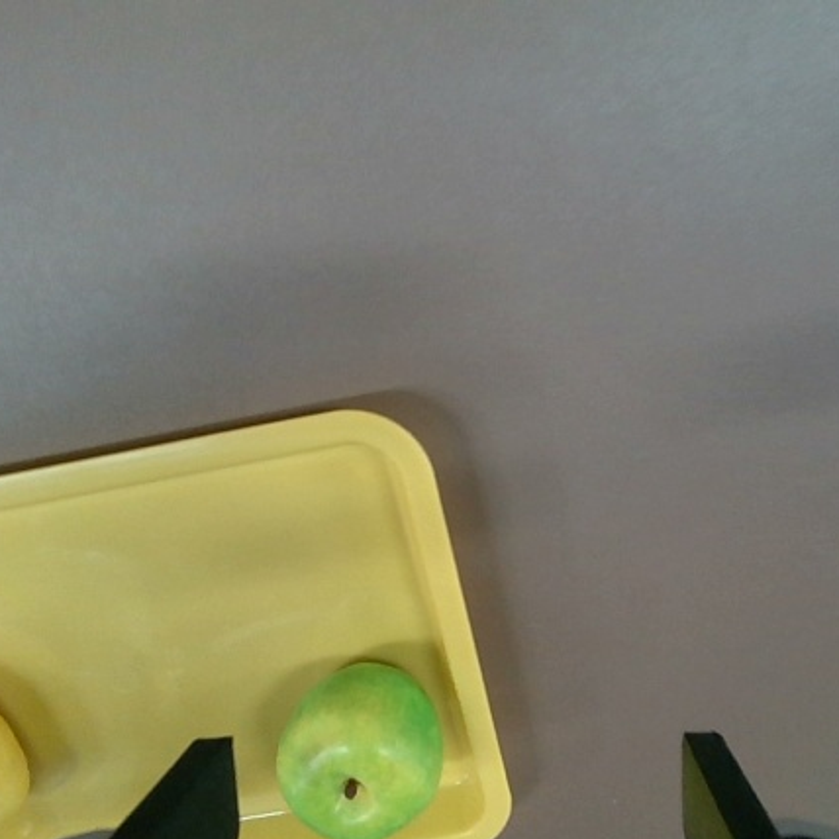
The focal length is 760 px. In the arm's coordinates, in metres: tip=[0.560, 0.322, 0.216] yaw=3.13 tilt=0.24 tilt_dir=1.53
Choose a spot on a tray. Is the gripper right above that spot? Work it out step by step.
Tray: pixel (142, 602)
Going straight down, the gripper lands at: (485, 439)
Offset right in the image ≈ -0.180 m
Offset up in the image ≈ -0.085 m
Image right, in the arm's axes = (cos(yaw), sin(yaw)) = (cos(3.13), sin(3.13)) = (-1.000, 0.012)
Image up, in the arm's axes = (-sin(yaw), cos(yaw)) = (-0.012, -1.000)
Move = offset right × image right + offset up × image up = -0.180 × (-1.000, 0.012) + (-0.085) × (-0.012, -1.000) = (0.181, 0.083) m
Target = tip + move = (0.560, 0.322) + (0.181, 0.083) = (0.741, 0.405) m
Distance to move = √(0.181² + 0.083²) = 0.199 m
Lined up (within 0.02 m)? 0.199 ≥ 0.02, so no
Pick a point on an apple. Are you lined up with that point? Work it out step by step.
Apple: pixel (359, 759)
Going straight down, the gripper lands at: (485, 439)
Offset right in the image ≈ -0.059 m
Offset up in the image ≈ -0.128 m
Image right, in the arm's axes = (cos(yaw), sin(yaw)) = (cos(3.13), sin(3.13)) = (-1.000, 0.012)
Image up, in the arm's axes = (-sin(yaw), cos(yaw)) = (-0.012, -1.000)
Move = offset right × image right + offset up × image up = -0.059 × (-1.000, 0.012) + (-0.128) × (-0.012, -1.000) = (0.061, 0.127) m
Target = tip + move = (0.560, 0.322) + (0.061, 0.127) = (0.621, 0.449) m
Distance to move = √(0.061² + 0.127²) = 0.141 m
Lined up (within 0.02 m)? 0.141 ≥ 0.02, so no
